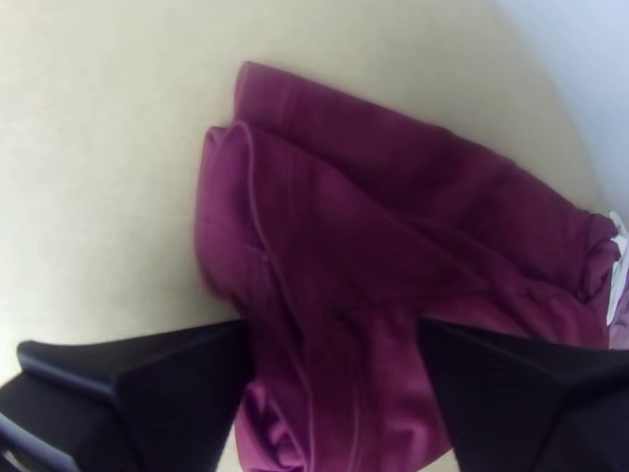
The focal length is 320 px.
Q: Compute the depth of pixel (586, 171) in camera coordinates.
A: 30.4 centimetres
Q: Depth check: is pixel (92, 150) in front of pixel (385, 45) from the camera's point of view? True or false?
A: true
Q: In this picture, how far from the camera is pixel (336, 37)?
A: 11.1 centimetres
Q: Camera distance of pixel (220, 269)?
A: 9.1 centimetres
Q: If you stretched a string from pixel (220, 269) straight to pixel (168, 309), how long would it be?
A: 2.0 centimetres
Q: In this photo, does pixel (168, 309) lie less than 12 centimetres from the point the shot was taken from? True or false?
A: true
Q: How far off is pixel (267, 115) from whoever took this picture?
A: 9.6 centimetres
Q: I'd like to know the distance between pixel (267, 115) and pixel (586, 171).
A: 42.6 centimetres
